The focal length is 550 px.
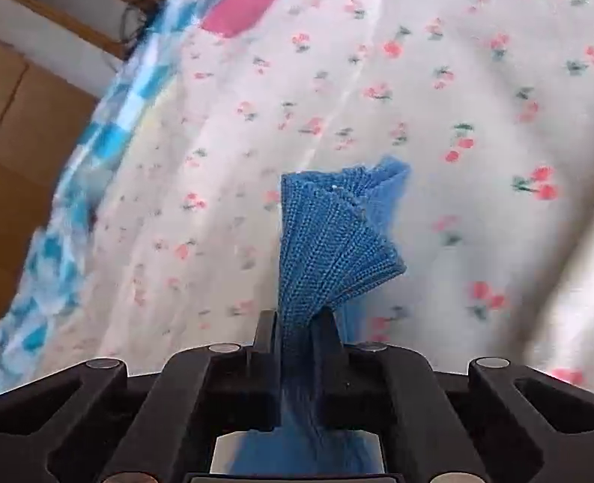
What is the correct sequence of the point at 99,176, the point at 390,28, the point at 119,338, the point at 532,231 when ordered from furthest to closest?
the point at 99,176 → the point at 119,338 → the point at 390,28 → the point at 532,231

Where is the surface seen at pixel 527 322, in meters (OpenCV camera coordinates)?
(0.073, 0.027, 0.167)

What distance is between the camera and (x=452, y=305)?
19.3 centimetres

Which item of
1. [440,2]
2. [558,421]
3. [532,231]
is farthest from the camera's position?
[440,2]

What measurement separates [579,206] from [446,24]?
0.416 feet

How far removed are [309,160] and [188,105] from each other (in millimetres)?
237

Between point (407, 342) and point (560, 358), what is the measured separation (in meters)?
0.07

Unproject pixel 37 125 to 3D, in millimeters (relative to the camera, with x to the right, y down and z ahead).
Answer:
(-1074, -458, 2099)

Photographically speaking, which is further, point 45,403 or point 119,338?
point 119,338

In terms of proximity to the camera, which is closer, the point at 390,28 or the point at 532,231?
the point at 532,231

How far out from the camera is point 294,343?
125 millimetres

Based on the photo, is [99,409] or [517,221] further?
[517,221]

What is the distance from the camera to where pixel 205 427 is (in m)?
0.08

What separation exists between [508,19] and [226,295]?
0.21 meters

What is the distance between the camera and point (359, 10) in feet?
1.00

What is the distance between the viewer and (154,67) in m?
0.79

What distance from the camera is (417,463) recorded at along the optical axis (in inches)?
2.49

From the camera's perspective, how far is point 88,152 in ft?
3.52

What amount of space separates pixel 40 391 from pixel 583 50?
0.20 m

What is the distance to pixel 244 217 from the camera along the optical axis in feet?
1.10

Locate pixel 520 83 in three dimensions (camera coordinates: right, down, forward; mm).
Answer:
(89, -61, 202)

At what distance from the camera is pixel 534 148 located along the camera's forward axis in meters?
0.19

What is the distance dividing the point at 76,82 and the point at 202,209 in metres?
2.07
